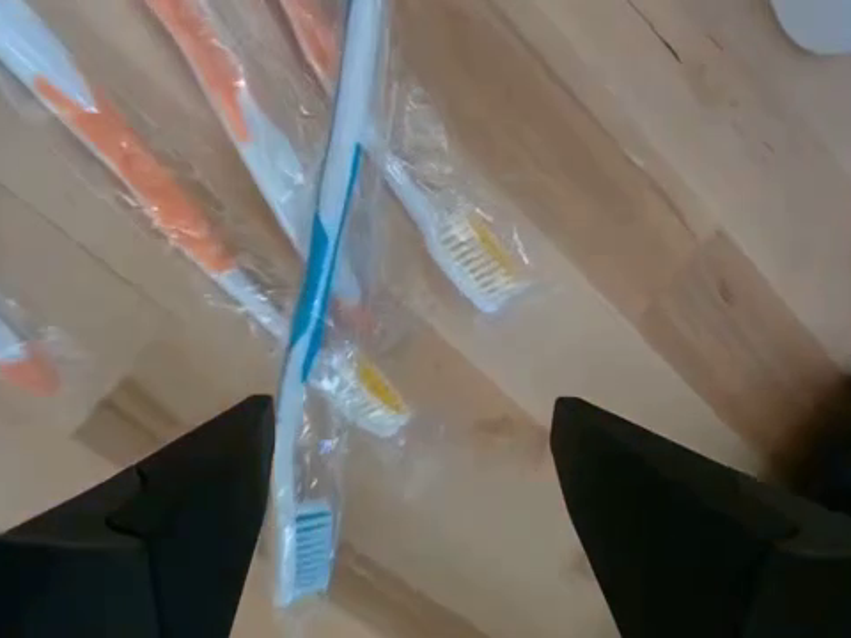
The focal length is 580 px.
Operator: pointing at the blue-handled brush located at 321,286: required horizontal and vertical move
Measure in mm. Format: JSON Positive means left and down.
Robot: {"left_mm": 20, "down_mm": -14}
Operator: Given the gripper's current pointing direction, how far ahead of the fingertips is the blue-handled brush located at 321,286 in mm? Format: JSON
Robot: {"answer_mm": 41}
